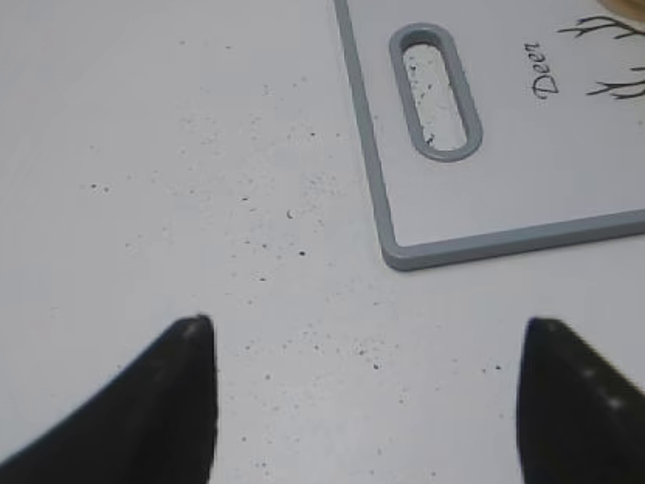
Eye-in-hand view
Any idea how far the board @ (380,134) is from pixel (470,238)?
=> Close to 0.08 m.
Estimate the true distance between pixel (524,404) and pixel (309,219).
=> It's about 0.28 m.
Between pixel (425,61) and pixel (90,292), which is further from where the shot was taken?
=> Pixel (425,61) is further away.
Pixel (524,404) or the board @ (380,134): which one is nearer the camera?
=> That would be pixel (524,404).
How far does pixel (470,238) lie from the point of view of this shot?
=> I'd say 0.37 m.
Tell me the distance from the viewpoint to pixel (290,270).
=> 0.38 m, roughly.
